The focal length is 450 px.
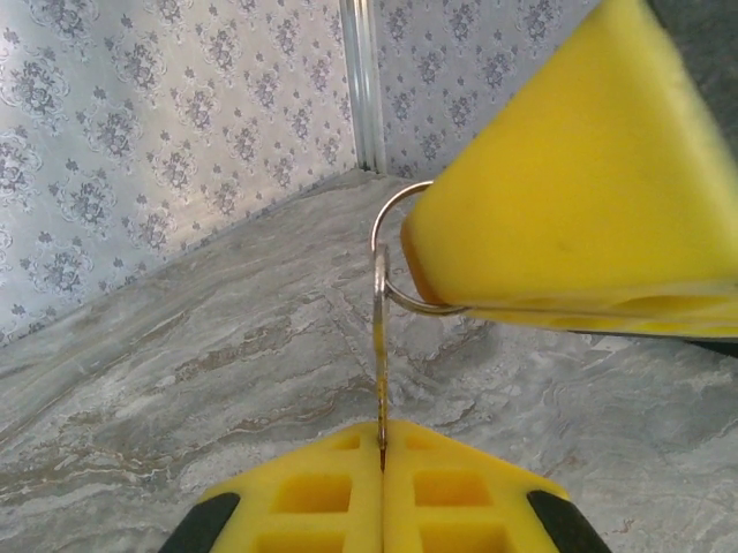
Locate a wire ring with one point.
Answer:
(377, 230)

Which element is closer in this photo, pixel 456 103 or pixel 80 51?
pixel 80 51

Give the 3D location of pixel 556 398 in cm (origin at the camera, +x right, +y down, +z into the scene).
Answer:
(15.2, 9.7, 36.1)

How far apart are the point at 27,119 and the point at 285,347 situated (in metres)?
0.360

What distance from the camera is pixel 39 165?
0.484m

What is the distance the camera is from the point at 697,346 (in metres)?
0.394

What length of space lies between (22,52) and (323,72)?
418 mm

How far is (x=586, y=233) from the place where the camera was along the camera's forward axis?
0.143ft

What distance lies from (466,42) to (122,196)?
507 mm

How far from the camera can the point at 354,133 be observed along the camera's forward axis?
83.8 cm

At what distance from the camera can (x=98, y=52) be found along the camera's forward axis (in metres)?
0.496

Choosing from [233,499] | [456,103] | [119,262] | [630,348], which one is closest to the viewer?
[233,499]

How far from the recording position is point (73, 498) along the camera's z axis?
0.316 m

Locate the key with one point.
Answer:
[379,346]

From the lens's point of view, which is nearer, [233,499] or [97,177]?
[233,499]

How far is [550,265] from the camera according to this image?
46 mm

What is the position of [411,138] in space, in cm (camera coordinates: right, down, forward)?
(7.6, -23.8, 77.8)

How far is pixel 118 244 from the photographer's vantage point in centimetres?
56.8

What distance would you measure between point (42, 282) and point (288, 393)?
0.342 meters
